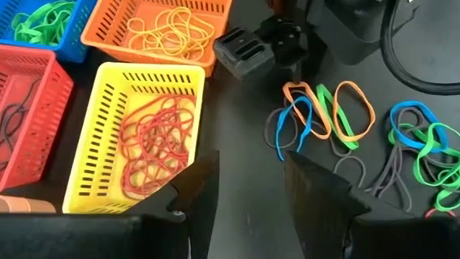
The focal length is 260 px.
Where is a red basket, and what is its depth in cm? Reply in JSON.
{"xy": [6, 67], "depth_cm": 32.9}
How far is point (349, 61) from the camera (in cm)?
20.5
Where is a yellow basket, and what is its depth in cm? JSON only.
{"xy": [131, 83], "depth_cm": 29.7}
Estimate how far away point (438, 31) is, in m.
0.314
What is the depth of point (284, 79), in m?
0.312
